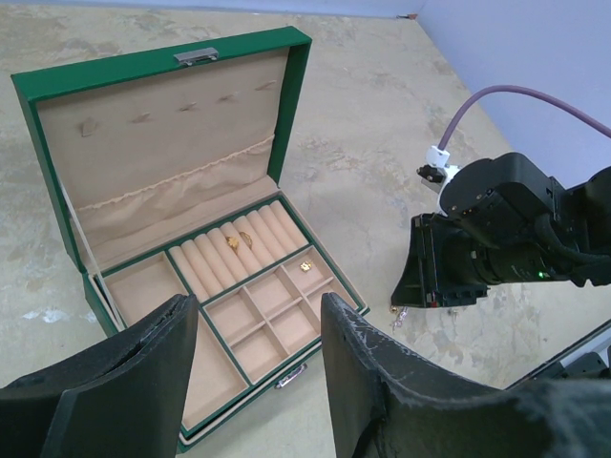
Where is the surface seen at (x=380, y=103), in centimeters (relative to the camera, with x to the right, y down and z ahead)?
(12.9, -21.9, 72.6)

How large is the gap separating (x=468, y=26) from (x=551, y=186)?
682 mm

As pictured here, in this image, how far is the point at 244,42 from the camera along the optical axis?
1.049ft

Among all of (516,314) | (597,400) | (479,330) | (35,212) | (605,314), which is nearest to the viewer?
(597,400)

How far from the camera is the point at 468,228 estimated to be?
0.341 metres

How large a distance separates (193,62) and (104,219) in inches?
6.02

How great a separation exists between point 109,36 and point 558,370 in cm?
77.9

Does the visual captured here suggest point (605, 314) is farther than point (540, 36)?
No

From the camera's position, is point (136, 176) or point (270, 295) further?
point (270, 295)

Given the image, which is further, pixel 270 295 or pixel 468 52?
pixel 468 52

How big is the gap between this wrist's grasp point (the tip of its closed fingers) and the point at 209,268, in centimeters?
25.8

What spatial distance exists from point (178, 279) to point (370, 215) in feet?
1.003

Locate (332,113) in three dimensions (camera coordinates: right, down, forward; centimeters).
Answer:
(4.2, -18.6, 66.5)

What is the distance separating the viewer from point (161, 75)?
11.24 inches

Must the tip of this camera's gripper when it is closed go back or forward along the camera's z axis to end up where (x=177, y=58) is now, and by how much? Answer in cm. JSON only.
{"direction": "forward", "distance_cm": 12.5}

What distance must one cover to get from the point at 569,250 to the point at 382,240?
27.3 cm

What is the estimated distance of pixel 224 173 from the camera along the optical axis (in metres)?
0.407

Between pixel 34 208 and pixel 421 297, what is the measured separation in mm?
426

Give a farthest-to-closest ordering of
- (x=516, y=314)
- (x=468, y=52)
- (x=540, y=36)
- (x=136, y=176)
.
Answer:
(x=468, y=52)
(x=540, y=36)
(x=516, y=314)
(x=136, y=176)

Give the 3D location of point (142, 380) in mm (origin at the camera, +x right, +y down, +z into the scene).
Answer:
(-34, 32, 84)

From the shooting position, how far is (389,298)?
0.529 metres

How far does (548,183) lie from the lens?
32.7 cm

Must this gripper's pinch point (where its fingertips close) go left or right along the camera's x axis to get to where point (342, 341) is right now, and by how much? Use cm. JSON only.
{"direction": "right", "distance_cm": 2.6}

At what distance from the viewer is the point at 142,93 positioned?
28.4cm

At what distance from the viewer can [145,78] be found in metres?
0.278

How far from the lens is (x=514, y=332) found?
58.6cm

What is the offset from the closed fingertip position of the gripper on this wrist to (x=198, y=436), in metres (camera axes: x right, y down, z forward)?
(-0.067, 0.137, 0.167)
